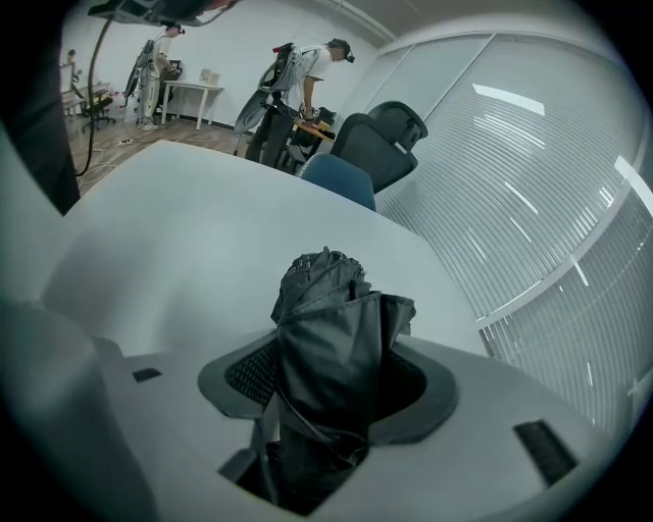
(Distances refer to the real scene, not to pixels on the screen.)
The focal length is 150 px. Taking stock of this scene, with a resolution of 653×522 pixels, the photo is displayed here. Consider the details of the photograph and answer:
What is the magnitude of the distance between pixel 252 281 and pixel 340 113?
10.117 feet

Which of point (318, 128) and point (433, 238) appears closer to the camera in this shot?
point (433, 238)

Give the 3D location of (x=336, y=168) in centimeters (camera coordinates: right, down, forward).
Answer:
(2.7, -28.4, 45.5)

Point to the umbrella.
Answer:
(333, 325)

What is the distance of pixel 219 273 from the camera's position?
139mm

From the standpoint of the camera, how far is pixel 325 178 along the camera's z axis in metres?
0.44

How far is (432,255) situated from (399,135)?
54.2 centimetres

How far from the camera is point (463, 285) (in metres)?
0.50

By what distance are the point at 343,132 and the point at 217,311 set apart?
0.73 meters

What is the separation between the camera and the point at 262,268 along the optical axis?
0.554 feet

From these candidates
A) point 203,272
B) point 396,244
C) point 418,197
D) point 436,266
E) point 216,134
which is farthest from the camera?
point 216,134

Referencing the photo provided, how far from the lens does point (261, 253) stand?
181 millimetres

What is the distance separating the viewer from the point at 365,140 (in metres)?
0.57

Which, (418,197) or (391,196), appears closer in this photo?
(418,197)

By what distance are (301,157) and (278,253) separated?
0.85 m

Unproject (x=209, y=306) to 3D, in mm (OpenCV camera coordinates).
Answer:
(-105, 44, 115)

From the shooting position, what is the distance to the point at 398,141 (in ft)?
1.80

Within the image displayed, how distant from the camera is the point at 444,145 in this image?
0.62m
